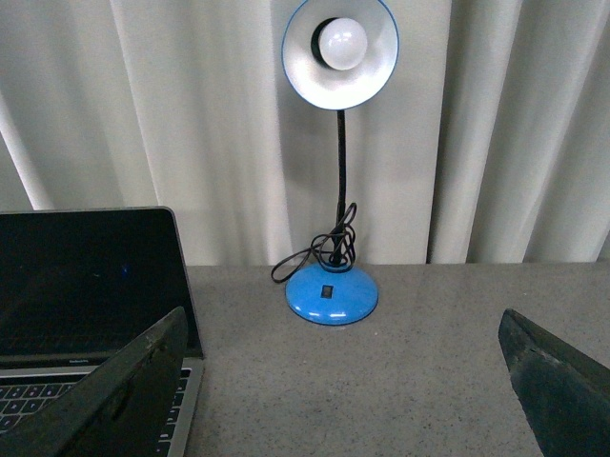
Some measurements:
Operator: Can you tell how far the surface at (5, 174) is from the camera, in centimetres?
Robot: 57.8 centimetres.
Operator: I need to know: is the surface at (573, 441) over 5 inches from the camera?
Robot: No.
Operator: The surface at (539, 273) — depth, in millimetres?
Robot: 619 millimetres.
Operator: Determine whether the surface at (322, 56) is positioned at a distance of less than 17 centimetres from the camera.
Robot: No.
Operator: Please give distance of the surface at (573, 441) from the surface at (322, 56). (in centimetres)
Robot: 38.0 centimetres.
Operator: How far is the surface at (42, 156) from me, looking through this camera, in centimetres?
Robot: 55.6 centimetres.
